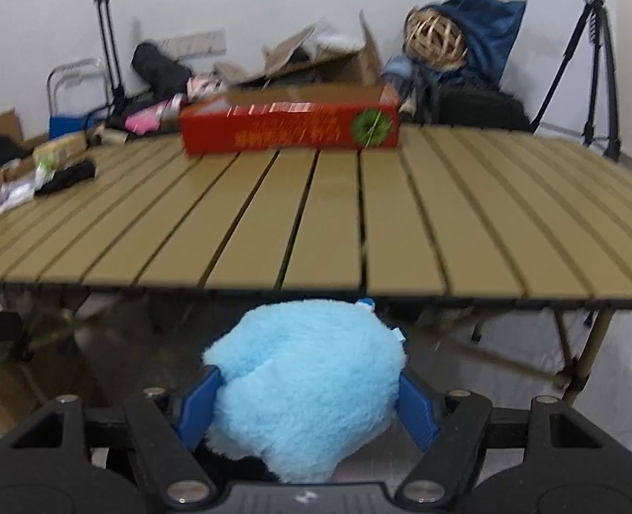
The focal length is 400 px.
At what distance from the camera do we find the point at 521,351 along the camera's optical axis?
866 millimetres

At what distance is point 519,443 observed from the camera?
81 mm

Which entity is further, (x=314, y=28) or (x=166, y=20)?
(x=166, y=20)

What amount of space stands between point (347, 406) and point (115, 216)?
403 mm

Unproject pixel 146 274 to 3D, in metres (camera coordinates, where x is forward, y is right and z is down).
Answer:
(0.305, -0.137, 0.013)

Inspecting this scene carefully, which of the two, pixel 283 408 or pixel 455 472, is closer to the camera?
pixel 455 472

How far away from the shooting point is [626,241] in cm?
32.0

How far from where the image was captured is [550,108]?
1.194m

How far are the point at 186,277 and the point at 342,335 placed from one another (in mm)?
202

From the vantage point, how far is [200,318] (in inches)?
41.38

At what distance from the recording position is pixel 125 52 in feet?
3.968

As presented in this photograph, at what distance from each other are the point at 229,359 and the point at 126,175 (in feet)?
1.766

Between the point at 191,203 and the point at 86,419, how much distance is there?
37.7 centimetres

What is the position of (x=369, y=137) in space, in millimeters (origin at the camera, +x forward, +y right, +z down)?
(561, 78, -173)

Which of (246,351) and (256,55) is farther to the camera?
(256,55)

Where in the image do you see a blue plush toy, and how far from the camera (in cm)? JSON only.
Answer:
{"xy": [307, 386], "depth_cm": 11.4}

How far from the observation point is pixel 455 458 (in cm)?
6.4

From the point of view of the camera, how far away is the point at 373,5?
109.6 centimetres
